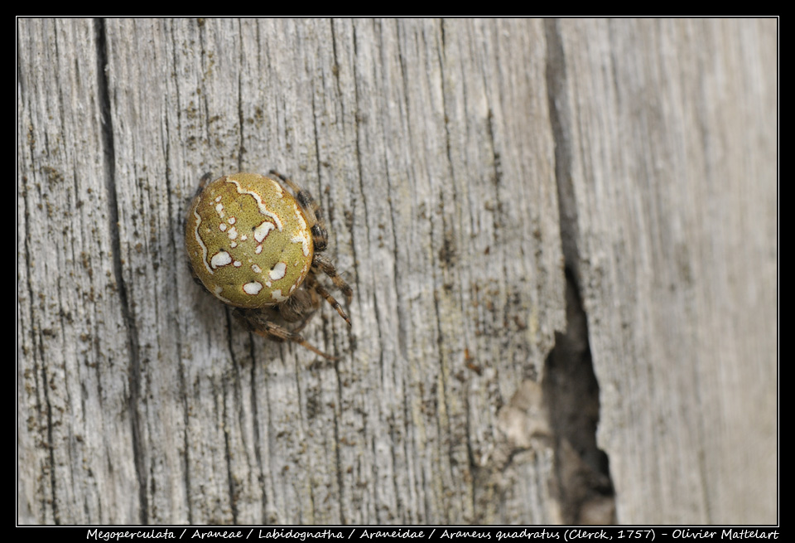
The distance from the camera to the spider is 0.070 meters.
The z-distance from the camera to the spot at pixel (537, 318) is 0.084 meters.
The direct distance between the spider at (262, 253) and the spot at pixel (537, 318) works out to 0.036 meters.
